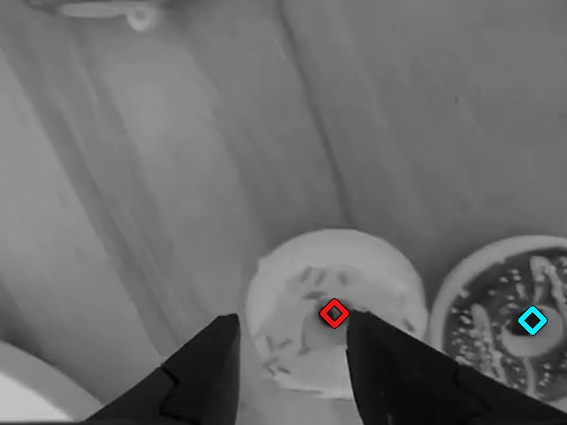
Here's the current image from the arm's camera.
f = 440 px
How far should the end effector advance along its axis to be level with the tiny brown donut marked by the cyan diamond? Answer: Approximately 0.5 cm.
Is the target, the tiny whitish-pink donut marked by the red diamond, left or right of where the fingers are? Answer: Right.
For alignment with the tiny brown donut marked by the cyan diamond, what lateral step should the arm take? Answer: Right by 6.5 cm.
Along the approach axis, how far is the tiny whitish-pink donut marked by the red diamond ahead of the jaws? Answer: Approximately 0.8 cm.
